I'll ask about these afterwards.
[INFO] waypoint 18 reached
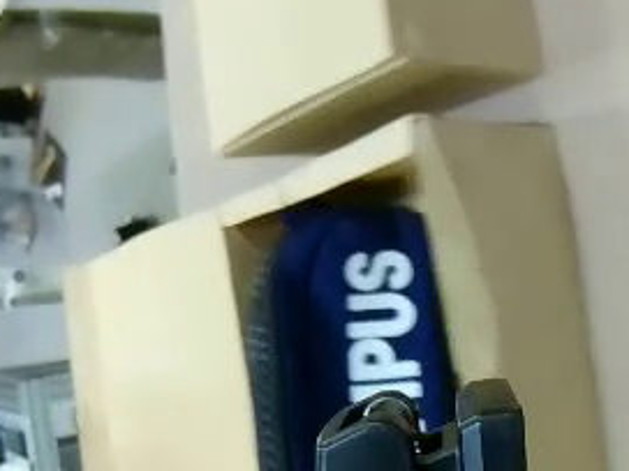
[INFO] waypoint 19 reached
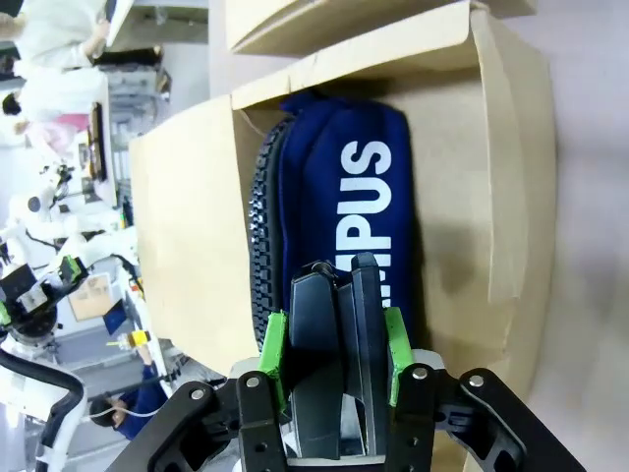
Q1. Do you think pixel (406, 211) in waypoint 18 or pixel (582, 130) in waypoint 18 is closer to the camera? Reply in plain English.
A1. Pixel (582, 130) in waypoint 18, it seems.

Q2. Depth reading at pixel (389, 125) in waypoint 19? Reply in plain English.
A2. The camera is 21.4 centimetres from pixel (389, 125) in waypoint 19.

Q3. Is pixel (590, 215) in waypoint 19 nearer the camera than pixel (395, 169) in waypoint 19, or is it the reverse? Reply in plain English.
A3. It looks like pixel (590, 215) in waypoint 19 is nearer.

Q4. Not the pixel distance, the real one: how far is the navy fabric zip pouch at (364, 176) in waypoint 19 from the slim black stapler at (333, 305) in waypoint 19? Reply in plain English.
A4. ~11.3 centimetres

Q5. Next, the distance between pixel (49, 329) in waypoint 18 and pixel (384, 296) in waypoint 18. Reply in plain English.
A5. 293.6 centimetres

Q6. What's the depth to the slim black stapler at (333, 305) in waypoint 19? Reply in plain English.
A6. Somewhere near 12.6 centimetres.

